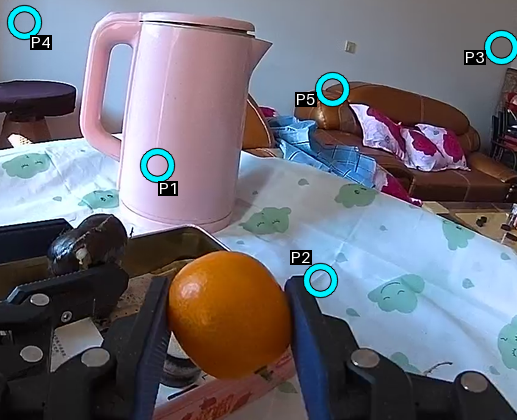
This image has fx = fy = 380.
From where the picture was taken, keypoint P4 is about 1.80 metres away.
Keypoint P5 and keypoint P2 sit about 2.63 metres from each other.
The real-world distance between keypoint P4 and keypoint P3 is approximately 4.71 metres.
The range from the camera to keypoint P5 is 2.75 metres.
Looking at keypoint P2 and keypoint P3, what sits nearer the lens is keypoint P2.
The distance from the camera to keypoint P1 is 0.37 metres.
